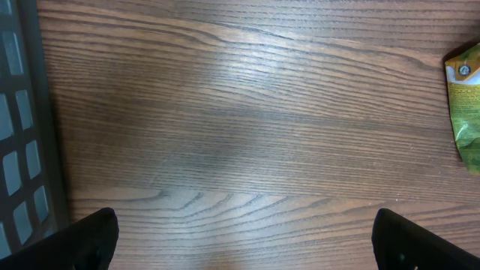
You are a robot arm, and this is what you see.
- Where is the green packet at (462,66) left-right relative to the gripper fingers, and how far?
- Right 8.3 inches.
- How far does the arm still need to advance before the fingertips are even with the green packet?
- 6.5 inches.
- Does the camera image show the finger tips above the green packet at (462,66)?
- No.
